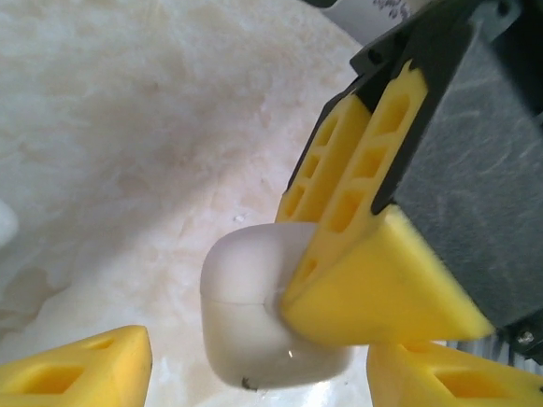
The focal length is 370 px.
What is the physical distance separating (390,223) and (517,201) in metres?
0.025

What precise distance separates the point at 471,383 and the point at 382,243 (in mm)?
33

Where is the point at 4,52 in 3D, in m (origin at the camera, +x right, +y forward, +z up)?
(-0.217, 0.290, 0.123)

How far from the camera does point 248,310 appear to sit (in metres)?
0.085

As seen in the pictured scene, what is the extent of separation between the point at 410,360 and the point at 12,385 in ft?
0.243

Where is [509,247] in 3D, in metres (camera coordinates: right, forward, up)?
(0.044, 0.069, -0.008)

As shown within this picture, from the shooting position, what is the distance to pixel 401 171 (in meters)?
0.065

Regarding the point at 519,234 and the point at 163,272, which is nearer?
the point at 519,234

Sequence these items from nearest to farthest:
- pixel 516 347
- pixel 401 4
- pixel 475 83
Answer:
1. pixel 475 83
2. pixel 516 347
3. pixel 401 4

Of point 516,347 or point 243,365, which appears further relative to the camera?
point 516,347

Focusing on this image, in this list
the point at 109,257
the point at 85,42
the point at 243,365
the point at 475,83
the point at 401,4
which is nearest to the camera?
the point at 475,83

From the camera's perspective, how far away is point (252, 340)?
8.6cm

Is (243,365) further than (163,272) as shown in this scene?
No

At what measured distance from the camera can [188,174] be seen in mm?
308

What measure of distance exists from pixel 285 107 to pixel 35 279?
0.996 feet

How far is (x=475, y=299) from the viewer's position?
0.069 metres

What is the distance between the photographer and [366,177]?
0.273 feet

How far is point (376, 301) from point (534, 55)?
58mm

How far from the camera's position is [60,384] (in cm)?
6.7

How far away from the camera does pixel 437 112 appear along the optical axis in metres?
0.064

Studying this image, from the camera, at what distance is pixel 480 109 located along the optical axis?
0.213 feet

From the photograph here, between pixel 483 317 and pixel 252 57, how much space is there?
431 mm

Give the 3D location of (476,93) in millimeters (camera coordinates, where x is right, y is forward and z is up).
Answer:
(35, 65, 19)
